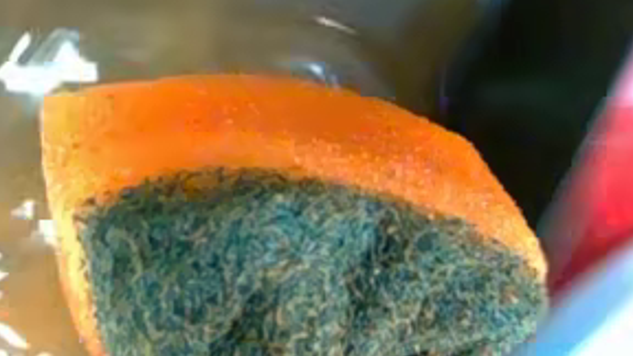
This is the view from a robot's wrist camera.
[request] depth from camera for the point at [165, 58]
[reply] Roughly 12.6 cm.
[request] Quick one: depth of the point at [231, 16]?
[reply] Roughly 12.8 cm.
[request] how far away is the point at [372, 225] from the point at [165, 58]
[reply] Roughly 7.1 cm.
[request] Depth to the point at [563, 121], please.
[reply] Roughly 11.9 cm.
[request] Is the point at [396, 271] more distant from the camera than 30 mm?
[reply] Yes.
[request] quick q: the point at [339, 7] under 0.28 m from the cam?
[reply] Yes.
